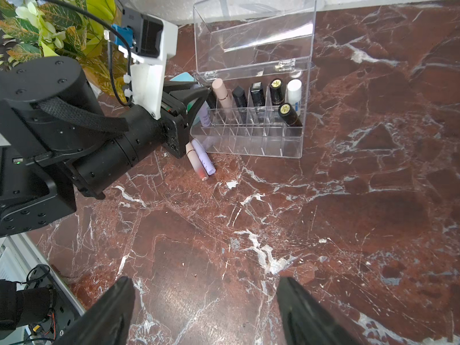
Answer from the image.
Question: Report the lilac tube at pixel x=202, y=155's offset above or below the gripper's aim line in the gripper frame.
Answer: down: 5.1 cm

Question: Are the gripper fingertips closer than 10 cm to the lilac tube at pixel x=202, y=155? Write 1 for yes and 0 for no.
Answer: 0

